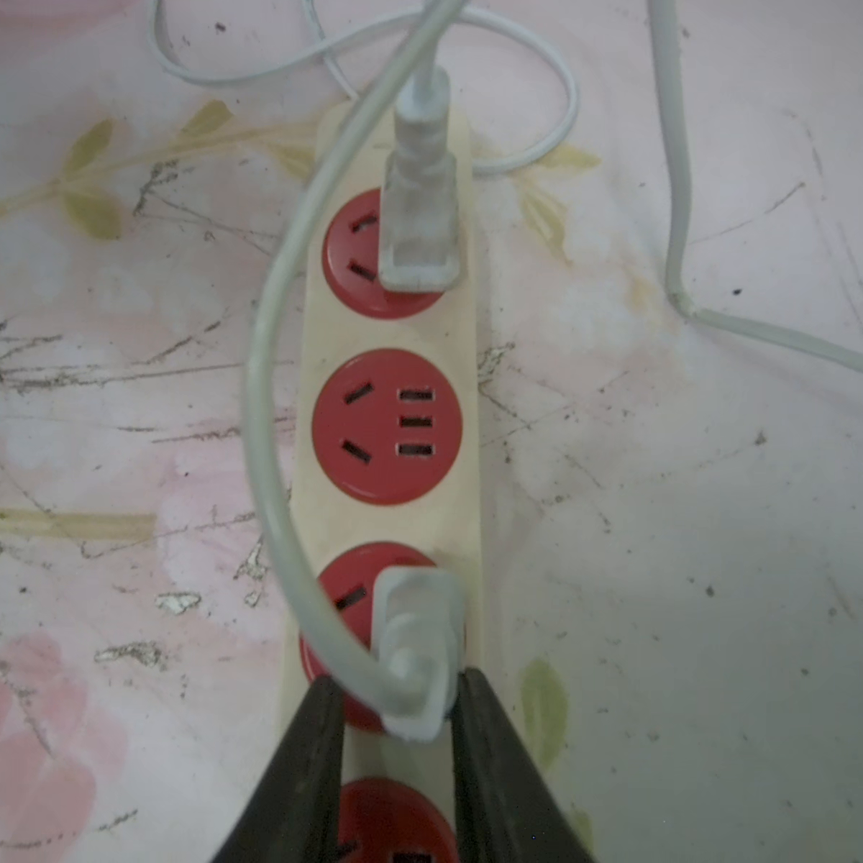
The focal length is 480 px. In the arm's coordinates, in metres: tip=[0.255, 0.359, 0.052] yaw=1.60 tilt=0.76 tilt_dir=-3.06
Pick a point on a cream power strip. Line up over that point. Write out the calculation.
Cream power strip: at (394, 334)
Spot straight below the gripper: (400, 662)
Gap right in the image ≈ -0.001 m
Gap up in the image ≈ 0.078 m
Image right, in the arm's axes = (cos(yaw), sin(yaw)) = (cos(1.60), sin(1.60)) = (-0.029, 1.000)
Image up, in the arm's axes = (-sin(yaw), cos(yaw)) = (-1.000, -0.029)
Move = gap right · image right + gap up · image up = -0.001 · (-0.029, 1.000) + 0.078 · (-1.000, -0.029) = (-0.078, -0.003) m
Target = tip + move = (0.255, 0.359) + (-0.078, -0.003) = (0.177, 0.356) m
Length of the move = √((-0.078)² + (-0.003)²) = 0.078 m
Lined up before the move (within 0.02 m)? 0.078 ≥ 0.02, so no
